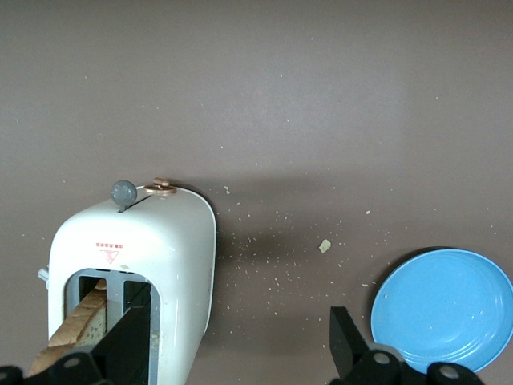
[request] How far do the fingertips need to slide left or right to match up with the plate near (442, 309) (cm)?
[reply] Maybe 27.4 centimeters to the right.
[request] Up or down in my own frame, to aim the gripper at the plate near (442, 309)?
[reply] Move down.
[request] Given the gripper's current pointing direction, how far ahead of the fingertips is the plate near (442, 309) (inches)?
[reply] 10.6 inches ahead.
